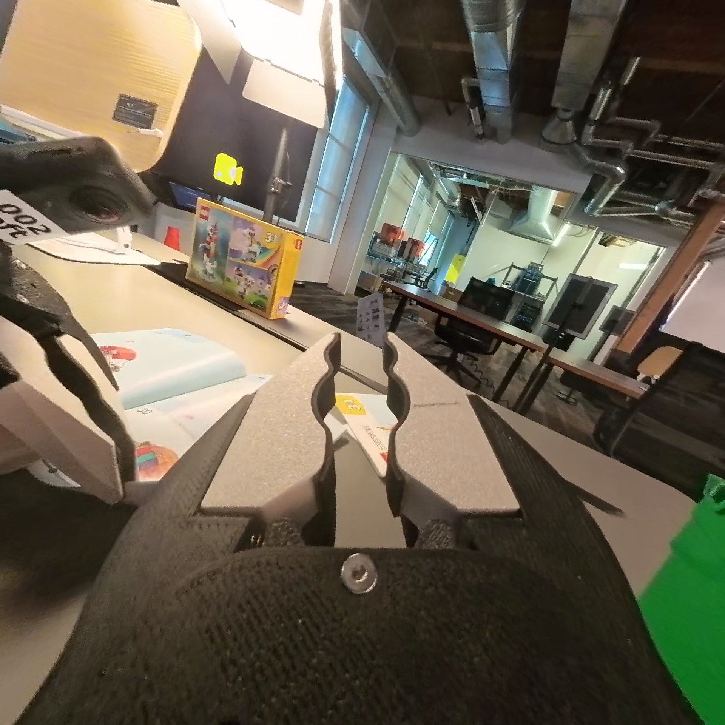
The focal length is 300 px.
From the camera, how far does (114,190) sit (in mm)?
162

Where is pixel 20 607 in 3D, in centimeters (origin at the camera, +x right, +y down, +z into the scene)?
(-12.6, 9.0, 11.2)

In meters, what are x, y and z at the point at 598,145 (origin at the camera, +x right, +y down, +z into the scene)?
(2.686, -2.467, 3.459)

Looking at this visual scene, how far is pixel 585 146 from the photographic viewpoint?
367.3 cm

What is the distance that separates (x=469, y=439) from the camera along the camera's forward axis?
0.261 feet

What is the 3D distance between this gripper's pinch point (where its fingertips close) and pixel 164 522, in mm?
110

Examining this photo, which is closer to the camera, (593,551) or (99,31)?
(593,551)

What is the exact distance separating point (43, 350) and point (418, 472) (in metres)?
0.190

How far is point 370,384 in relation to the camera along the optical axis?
401mm

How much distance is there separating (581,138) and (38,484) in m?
4.971

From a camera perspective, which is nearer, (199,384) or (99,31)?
(199,384)

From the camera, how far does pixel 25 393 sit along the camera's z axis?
0.124 m

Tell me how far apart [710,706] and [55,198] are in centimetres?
37.7

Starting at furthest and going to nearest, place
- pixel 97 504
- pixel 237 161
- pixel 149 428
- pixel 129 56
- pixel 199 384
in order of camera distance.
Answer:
1. pixel 237 161
2. pixel 129 56
3. pixel 199 384
4. pixel 149 428
5. pixel 97 504

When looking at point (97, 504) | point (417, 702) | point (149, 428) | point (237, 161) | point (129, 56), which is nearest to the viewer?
point (417, 702)

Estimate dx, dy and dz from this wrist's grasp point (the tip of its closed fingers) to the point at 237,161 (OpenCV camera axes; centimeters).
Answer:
(-69.9, -111.6, 155.2)

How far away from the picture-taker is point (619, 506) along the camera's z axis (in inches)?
12.76

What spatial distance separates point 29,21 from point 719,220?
18.034ft

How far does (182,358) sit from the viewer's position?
11.28 inches

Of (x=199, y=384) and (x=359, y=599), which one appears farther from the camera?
(x=199, y=384)

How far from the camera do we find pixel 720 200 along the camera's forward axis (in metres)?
3.390

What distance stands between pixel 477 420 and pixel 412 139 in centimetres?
582.5

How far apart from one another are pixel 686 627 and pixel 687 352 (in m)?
1.730

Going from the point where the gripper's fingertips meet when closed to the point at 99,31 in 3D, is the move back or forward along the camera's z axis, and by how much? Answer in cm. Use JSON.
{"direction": "forward", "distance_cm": 30.3}

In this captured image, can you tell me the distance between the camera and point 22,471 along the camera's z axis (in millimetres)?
156

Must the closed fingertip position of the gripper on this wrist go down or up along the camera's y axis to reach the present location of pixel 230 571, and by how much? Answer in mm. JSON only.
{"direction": "down", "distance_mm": 48}

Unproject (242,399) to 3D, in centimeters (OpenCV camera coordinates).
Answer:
(-3.7, 1.1, 9.4)
